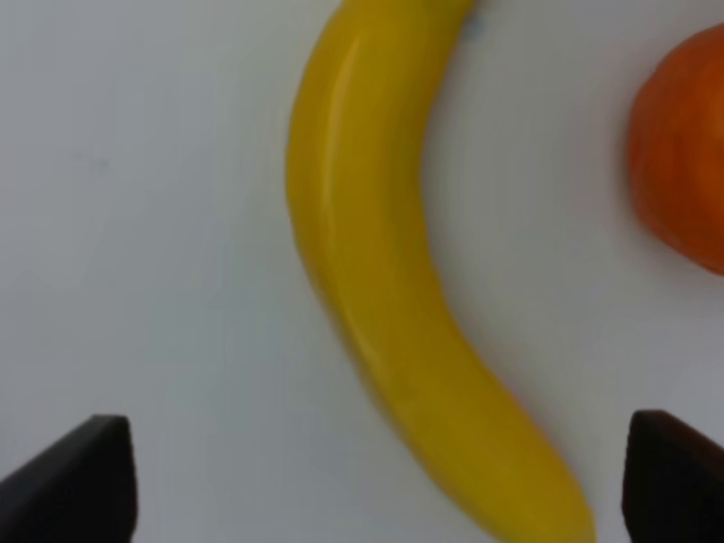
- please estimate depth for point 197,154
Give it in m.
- 0.203 m.
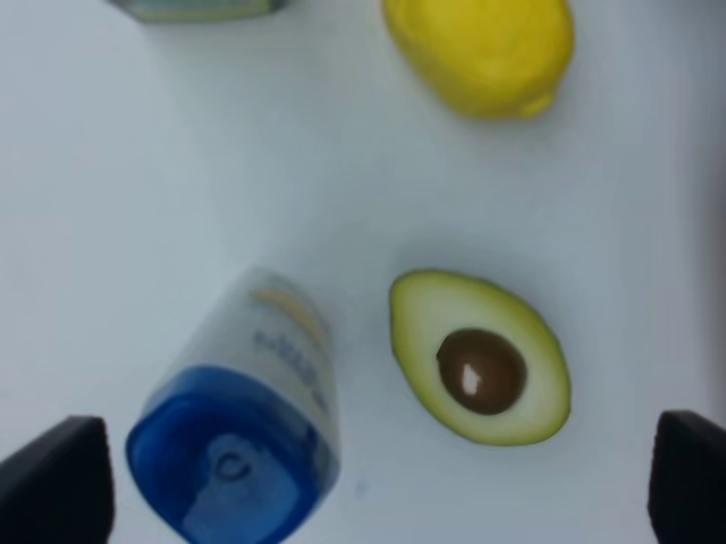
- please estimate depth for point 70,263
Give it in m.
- 0.304 m.
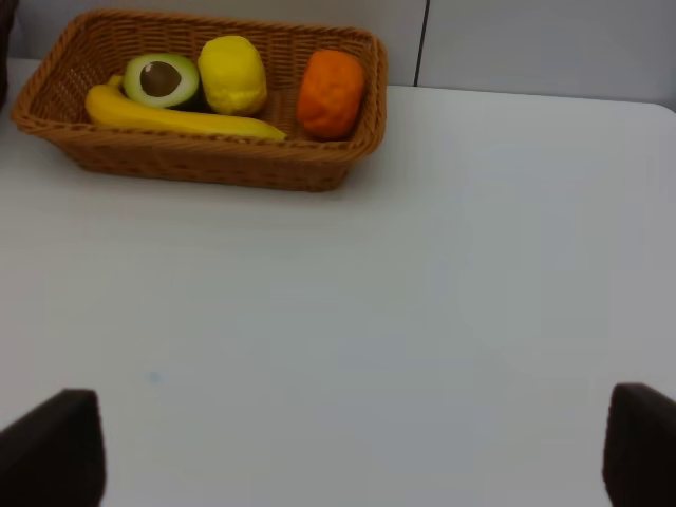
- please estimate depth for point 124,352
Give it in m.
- 0.439 m.
